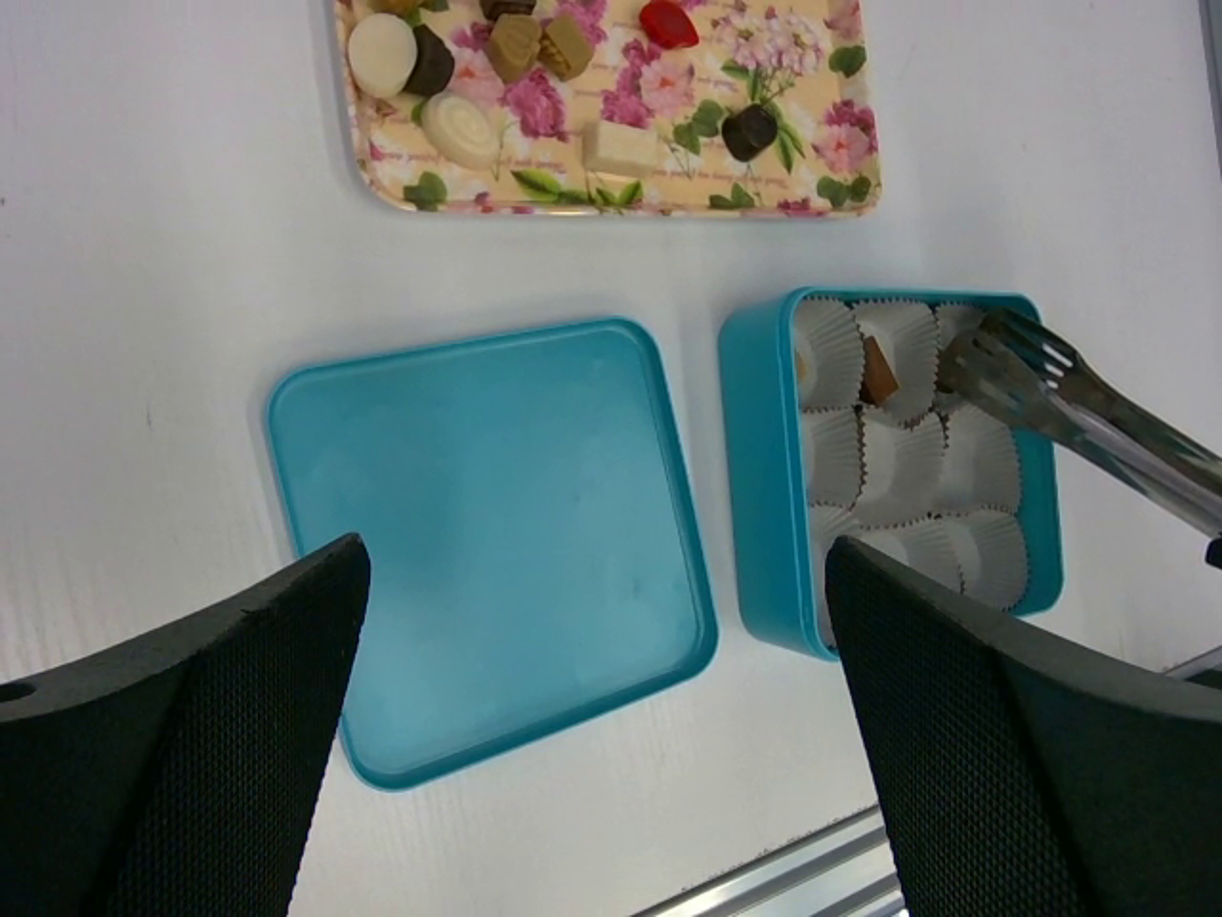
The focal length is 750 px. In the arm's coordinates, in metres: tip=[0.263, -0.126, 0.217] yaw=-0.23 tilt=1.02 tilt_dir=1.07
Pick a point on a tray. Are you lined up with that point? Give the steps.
Tray: at (841, 58)
Where the gripper would land if it went straight down: (417, 540)
Offset right in the picture: about 0.237 m
Offset up in the picture: about 0.280 m
Picture right, in the arm's axes = (cos(yaw), sin(yaw)) = (cos(-0.23), sin(-0.23)) = (0.974, -0.228)
Picture up, in the arm's axes = (-sin(yaw), cos(yaw)) = (0.228, 0.974)
Move = offset right * picture right + offset up * picture up = 0.237 * (0.974, -0.228) + 0.280 * (0.228, 0.974) = (0.295, 0.219) m
Target = tip + move = (0.263, -0.126) + (0.295, 0.219) = (0.558, 0.093) m
Distance to move = sqrt(0.295^2 + 0.219^2) = 0.367 m
Lined up (within 0.02 m)? 0.367 >= 0.02, so no
